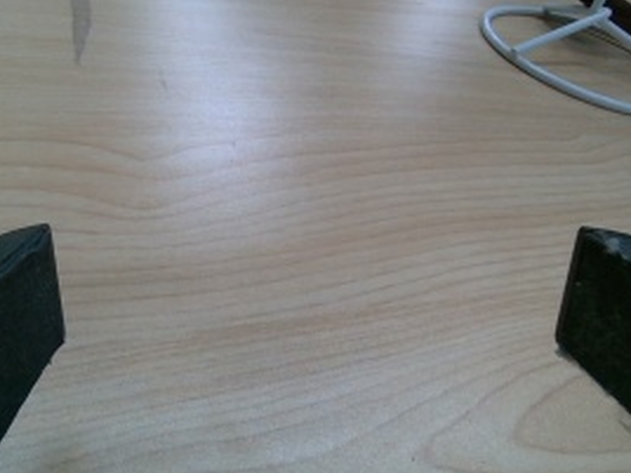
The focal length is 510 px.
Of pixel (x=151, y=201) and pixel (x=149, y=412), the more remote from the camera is pixel (x=151, y=201).
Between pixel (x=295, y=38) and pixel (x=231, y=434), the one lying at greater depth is pixel (x=295, y=38).
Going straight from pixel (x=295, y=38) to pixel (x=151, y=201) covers 14.9 cm.
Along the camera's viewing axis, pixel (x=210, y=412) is 12.2 cm out.
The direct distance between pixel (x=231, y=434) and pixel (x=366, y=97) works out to 17.6 cm.
